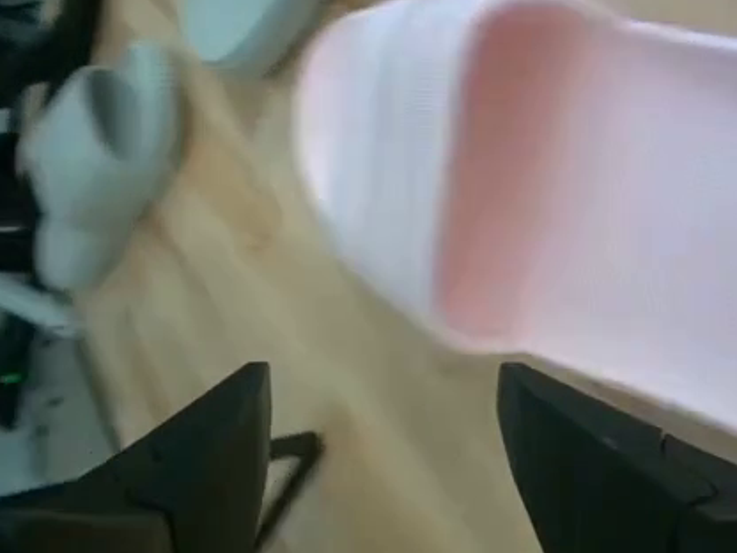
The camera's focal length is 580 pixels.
The pink strap at (613,202) is at a depth of 17.4 centimeters.
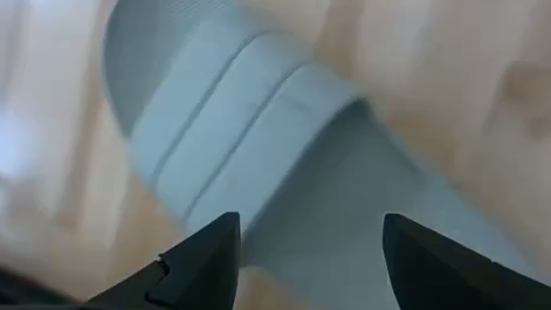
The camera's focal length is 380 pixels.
The slide at (241,102) is at a depth of 16.5 centimeters.
